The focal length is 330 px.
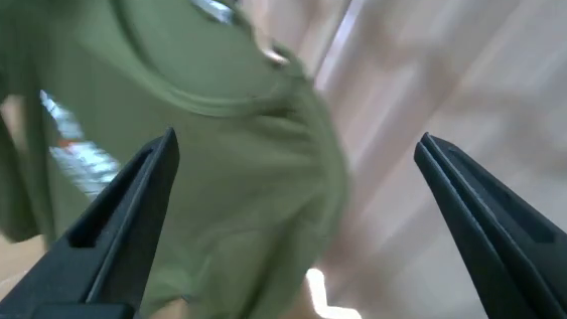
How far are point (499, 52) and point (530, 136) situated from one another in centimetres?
15.3

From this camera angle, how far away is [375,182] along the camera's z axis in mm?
778

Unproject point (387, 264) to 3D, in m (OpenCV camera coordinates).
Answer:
(0.274, 0.277, 0.866)

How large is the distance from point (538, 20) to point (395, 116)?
0.877 feet

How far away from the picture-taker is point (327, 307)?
1.06 meters

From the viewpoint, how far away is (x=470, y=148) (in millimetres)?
623

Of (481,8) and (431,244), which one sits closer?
(481,8)

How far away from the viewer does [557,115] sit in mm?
523

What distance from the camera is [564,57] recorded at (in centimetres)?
48.9

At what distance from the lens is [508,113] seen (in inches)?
22.13

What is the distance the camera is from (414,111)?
0.65 metres

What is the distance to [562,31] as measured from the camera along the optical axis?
47.8 centimetres

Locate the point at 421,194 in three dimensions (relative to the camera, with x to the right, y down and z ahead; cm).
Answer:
(30.2, 7.8, 72.2)

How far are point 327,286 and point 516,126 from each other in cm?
72.8

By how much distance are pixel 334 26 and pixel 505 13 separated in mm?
292

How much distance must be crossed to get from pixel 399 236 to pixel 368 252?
0.12 metres

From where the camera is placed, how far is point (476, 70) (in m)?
0.56

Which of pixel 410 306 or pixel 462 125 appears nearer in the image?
pixel 462 125

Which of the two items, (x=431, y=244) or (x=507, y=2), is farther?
(x=431, y=244)

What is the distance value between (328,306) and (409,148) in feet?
2.09

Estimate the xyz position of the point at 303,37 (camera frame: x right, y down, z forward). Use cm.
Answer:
(4.5, -26.9, 72.4)
